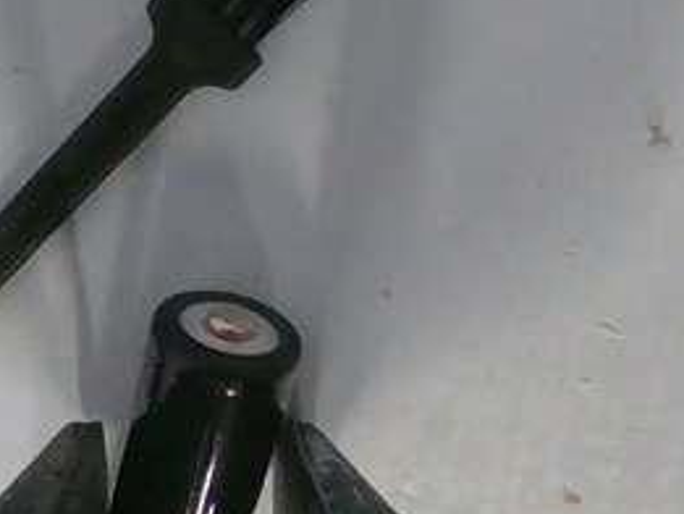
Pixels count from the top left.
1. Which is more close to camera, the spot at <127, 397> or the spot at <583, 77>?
The spot at <583, 77>
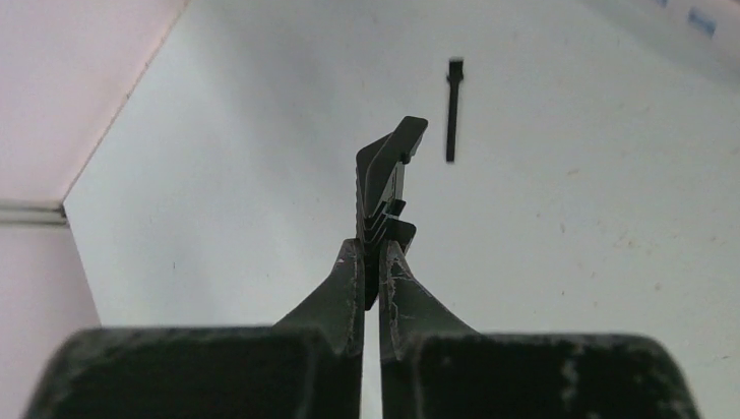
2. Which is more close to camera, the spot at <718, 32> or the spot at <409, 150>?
The spot at <409, 150>
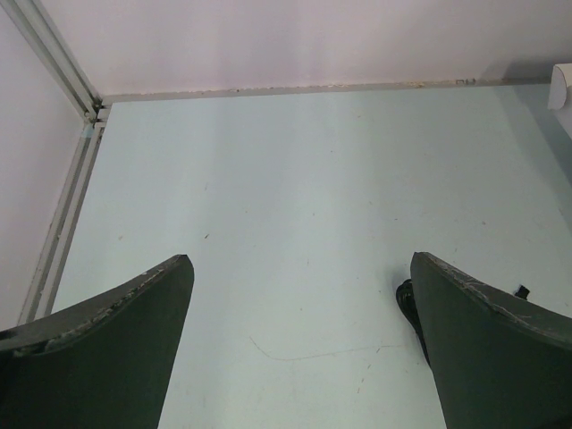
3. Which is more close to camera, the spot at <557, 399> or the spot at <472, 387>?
The spot at <557, 399>
